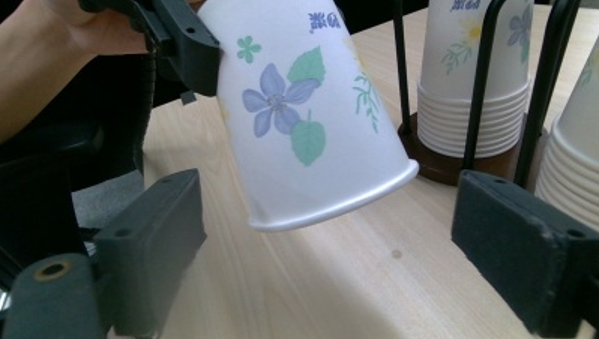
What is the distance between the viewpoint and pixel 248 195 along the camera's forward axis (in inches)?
4.76

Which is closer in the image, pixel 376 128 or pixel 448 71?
pixel 376 128

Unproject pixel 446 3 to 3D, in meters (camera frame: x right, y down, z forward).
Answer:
(0.087, -0.098, 0.191)

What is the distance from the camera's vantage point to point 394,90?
1.197ft

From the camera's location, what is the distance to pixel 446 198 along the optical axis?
0.225m

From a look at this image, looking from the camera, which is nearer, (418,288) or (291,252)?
(418,288)

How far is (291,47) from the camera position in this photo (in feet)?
0.347

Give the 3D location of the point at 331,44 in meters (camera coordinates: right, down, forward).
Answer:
(0.011, -0.042, 0.109)

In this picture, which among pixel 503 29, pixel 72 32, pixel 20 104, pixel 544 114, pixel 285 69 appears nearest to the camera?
pixel 285 69

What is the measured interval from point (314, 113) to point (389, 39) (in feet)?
1.449

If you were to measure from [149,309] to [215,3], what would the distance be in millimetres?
96

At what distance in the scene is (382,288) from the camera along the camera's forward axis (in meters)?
0.184

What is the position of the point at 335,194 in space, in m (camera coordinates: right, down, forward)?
(0.012, 0.008, 0.106)

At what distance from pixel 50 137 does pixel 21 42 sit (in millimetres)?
136

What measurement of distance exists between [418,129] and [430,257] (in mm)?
111

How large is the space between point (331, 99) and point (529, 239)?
0.066 meters

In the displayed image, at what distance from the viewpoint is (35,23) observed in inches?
9.19

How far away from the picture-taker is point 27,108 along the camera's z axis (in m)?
0.291

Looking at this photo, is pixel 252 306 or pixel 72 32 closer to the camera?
pixel 252 306

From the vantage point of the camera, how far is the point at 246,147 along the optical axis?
11.4 cm

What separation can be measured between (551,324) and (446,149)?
195 mm

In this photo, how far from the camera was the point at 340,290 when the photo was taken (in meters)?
0.188

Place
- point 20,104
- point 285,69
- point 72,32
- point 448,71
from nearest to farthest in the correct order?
point 285,69 < point 448,71 < point 72,32 < point 20,104
